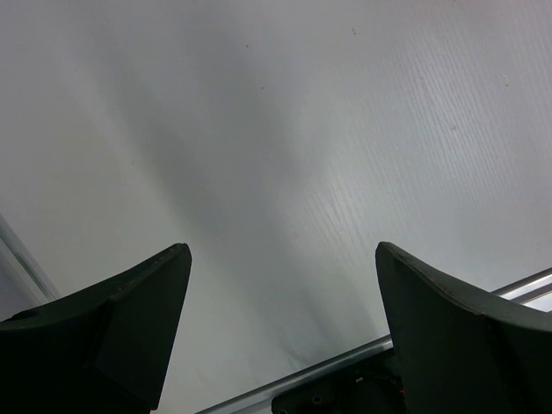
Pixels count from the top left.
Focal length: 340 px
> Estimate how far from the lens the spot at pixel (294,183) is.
The camera is 30.0 cm from the spot at pixel (294,183).
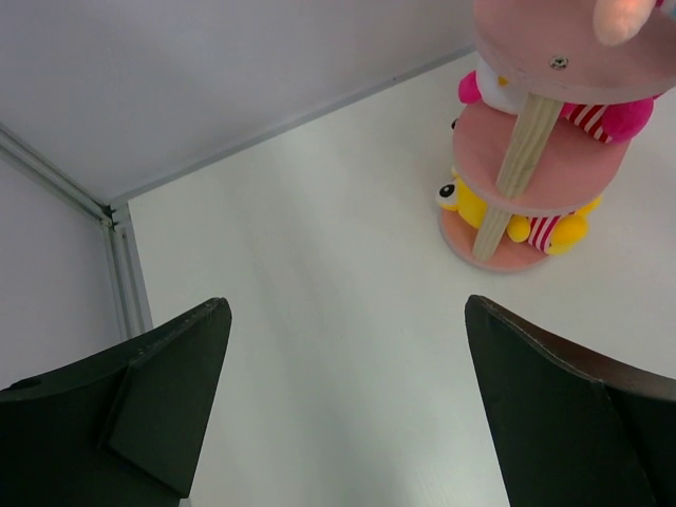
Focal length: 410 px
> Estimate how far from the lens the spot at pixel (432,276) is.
The camera is 61.3 cm from the spot at pixel (432,276).
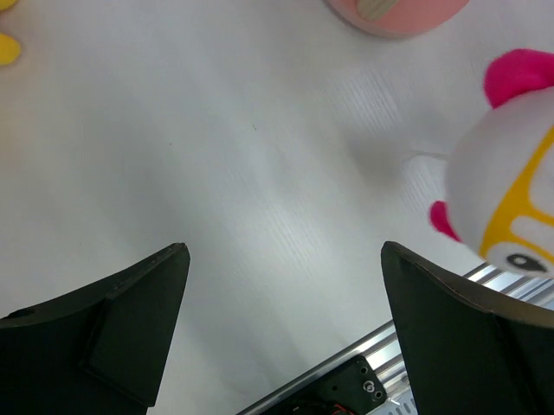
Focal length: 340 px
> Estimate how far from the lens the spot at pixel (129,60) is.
The camera is 31.8 cm from the spot at pixel (129,60).
